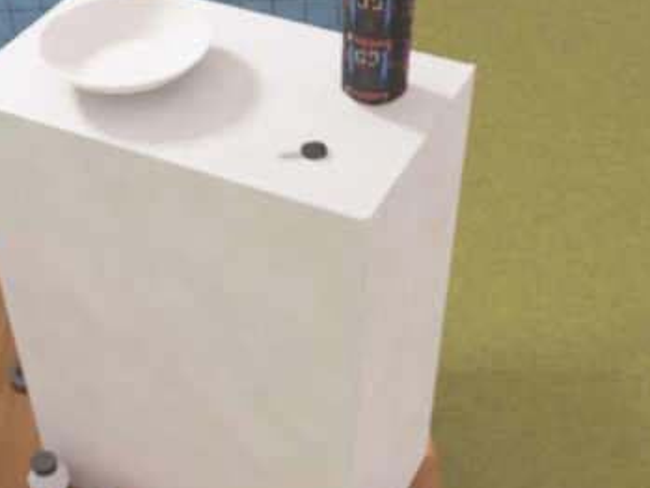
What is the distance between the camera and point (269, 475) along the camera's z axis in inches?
45.83

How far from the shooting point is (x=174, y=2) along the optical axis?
3.544ft

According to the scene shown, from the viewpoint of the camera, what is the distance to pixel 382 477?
1230 mm

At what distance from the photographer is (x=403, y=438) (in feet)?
4.158

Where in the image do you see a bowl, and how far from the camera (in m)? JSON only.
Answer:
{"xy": [123, 41], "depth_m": 1.076}

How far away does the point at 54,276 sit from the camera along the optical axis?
1116mm

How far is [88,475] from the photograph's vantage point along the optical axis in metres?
1.341

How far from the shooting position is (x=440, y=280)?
1194 mm

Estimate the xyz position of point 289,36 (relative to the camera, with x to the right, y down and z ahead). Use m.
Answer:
(-0.035, -0.199, 1.092)

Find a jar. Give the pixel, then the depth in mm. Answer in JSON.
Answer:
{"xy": [377, 21], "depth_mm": 943}

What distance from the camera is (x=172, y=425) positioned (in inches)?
46.77
